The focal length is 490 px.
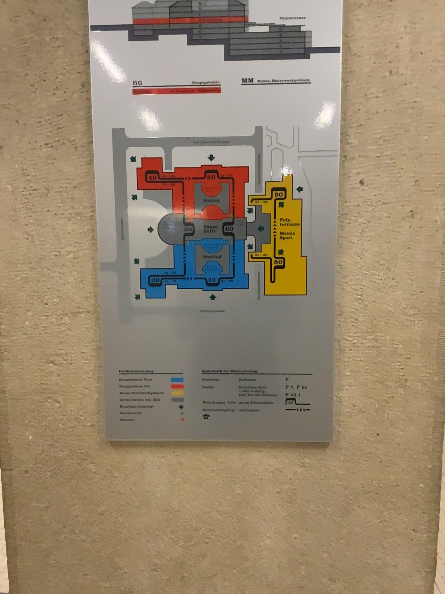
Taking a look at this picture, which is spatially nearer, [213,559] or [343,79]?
[343,79]

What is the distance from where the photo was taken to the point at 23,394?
93 centimetres

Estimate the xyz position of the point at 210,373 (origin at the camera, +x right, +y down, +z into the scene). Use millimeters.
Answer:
(-19, 151, 899)

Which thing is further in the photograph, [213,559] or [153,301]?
[213,559]

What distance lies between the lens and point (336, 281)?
2.87 ft

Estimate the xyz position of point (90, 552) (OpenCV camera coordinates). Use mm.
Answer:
(-256, 511, 965)

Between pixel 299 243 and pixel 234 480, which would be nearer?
pixel 299 243

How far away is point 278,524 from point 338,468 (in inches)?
6.3

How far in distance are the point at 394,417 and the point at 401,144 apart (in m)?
0.49

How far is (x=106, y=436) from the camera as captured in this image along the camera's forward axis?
3.03 ft

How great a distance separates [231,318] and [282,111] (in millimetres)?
367

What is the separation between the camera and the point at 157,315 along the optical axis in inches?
35.1

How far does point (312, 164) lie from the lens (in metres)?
0.85

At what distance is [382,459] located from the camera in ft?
3.01

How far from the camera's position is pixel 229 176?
0.86 meters

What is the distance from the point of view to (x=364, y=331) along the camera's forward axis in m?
0.89

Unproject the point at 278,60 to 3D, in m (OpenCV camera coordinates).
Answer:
(0.10, -0.39, 0.83)

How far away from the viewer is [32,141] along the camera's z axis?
34.4 inches

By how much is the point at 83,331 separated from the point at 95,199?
0.24 metres

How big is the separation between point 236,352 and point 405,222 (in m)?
0.38

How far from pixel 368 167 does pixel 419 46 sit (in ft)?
0.70
